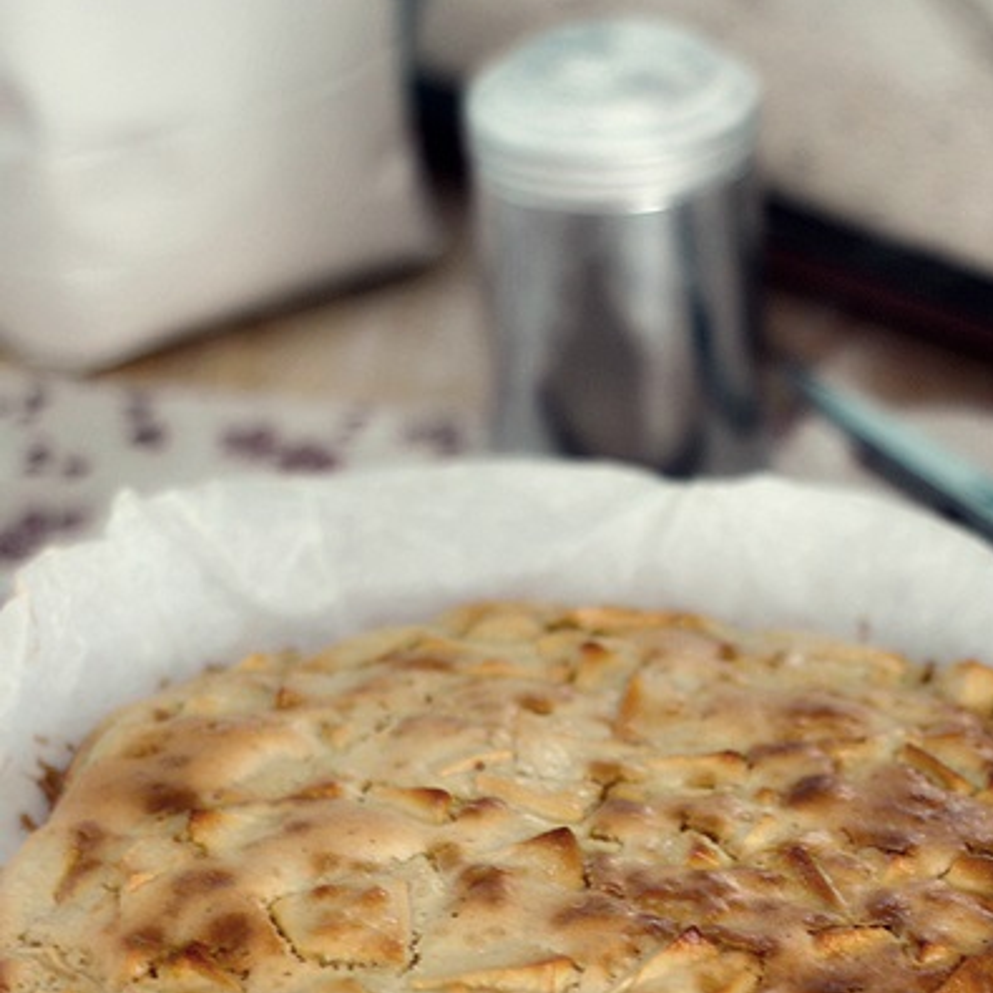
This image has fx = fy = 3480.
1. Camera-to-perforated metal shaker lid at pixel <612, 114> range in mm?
Around 849 mm.
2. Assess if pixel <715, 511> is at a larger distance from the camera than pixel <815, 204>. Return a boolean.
False
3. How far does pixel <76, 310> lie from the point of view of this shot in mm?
That's 945 mm.
